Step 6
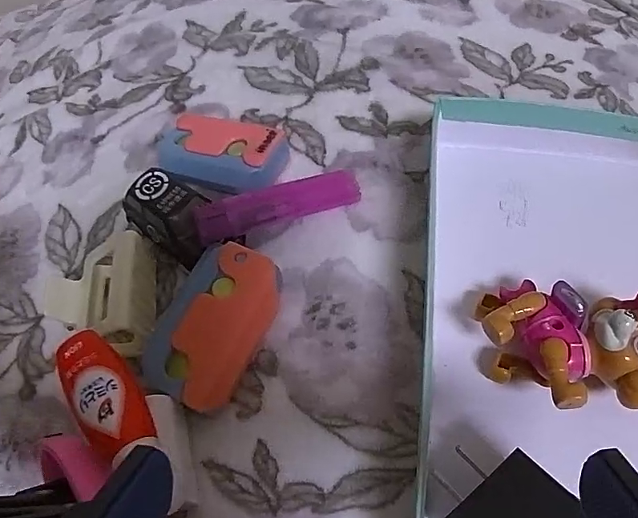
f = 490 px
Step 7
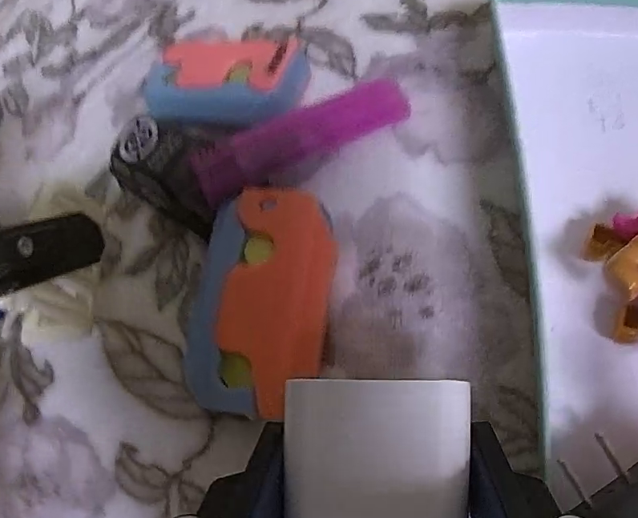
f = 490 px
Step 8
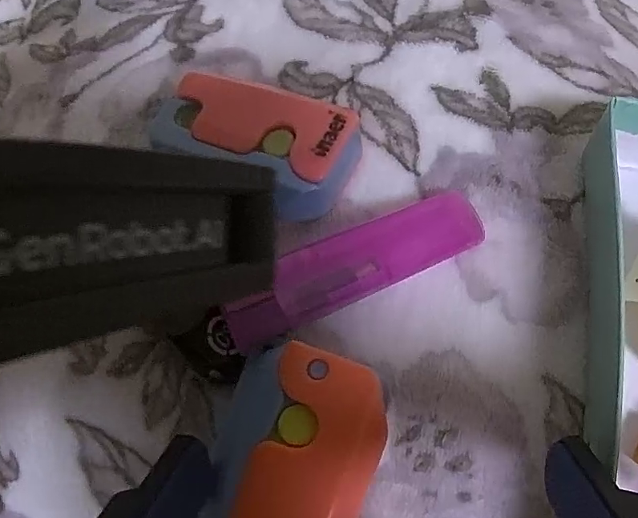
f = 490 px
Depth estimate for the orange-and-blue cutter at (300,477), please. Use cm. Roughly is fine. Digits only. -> 11
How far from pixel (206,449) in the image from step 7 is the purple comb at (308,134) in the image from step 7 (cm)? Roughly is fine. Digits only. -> 11
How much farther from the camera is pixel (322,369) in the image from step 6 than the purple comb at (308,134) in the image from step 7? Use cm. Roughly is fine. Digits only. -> 3
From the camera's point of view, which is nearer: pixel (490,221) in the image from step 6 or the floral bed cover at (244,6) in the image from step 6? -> pixel (490,221) in the image from step 6
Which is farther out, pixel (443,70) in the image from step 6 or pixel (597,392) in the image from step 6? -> pixel (443,70) in the image from step 6
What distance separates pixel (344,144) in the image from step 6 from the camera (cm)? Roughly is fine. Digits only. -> 27
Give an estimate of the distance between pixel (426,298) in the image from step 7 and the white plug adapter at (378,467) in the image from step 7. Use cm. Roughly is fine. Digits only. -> 7
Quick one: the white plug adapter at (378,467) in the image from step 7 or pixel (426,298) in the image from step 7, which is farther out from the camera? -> pixel (426,298) in the image from step 7
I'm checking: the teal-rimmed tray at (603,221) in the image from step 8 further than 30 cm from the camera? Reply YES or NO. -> NO.
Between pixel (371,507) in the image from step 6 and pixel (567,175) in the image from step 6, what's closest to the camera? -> pixel (371,507) in the image from step 6
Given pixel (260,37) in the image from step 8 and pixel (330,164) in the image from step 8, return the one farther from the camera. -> pixel (260,37) in the image from step 8
